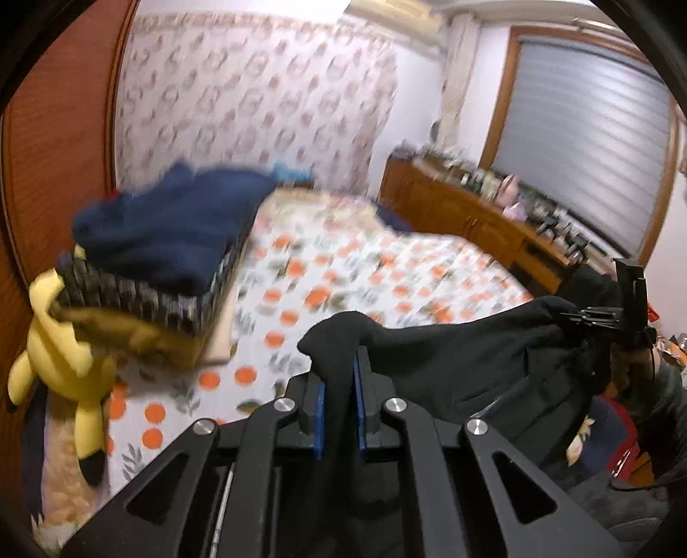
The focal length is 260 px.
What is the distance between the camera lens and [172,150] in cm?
150.7

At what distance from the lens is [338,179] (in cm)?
219.4

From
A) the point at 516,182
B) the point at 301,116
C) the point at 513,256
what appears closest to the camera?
the point at 513,256

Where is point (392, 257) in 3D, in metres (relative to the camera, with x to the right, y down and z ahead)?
(0.093, -0.051, 0.471)

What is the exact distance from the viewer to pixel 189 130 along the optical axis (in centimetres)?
147.8

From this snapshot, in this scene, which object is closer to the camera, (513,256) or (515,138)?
(513,256)

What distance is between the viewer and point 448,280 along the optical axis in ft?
1.482

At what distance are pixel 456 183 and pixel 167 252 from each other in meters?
1.991

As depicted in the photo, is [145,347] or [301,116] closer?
[145,347]

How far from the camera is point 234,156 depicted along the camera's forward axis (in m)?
1.760

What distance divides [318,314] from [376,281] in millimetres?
121

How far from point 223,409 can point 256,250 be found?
0.262m

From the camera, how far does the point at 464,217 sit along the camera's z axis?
61.81 inches

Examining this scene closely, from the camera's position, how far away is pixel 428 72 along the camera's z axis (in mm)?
1779

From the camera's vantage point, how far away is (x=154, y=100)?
1191 millimetres

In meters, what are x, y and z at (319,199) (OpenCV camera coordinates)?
(-0.126, -0.493, 1.460)

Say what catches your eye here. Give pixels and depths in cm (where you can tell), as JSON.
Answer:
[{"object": "yellow plush toy", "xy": [64, 365]}, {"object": "wooden dresser", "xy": [472, 214], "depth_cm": 150.5}]

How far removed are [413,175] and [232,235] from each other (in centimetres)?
208.2
